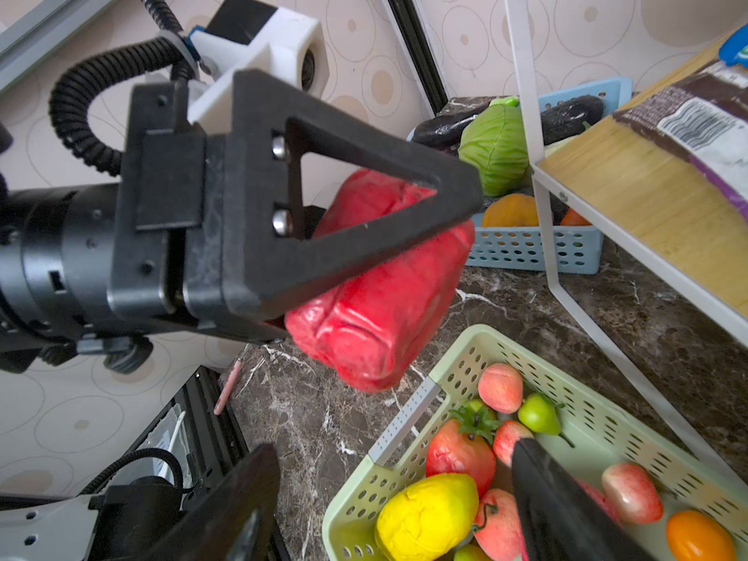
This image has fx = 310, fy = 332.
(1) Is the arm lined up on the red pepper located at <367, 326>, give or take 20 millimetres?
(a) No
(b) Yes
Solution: a
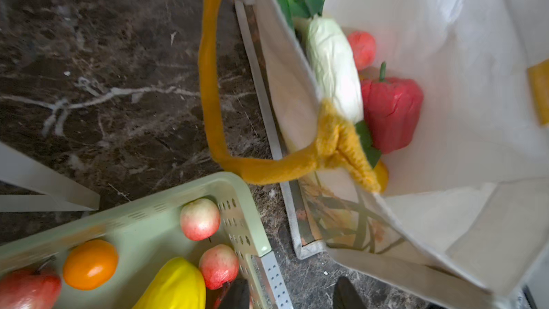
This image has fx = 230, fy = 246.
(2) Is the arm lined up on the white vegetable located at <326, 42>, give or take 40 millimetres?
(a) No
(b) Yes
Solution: a
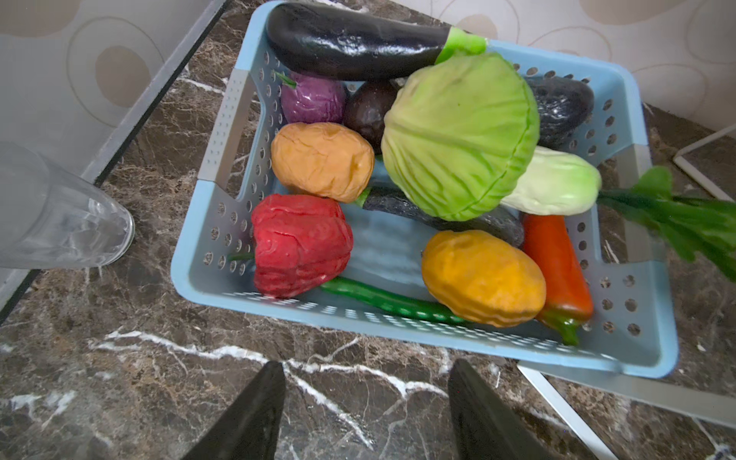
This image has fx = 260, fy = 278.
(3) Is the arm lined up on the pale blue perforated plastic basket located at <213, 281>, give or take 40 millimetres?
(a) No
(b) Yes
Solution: a
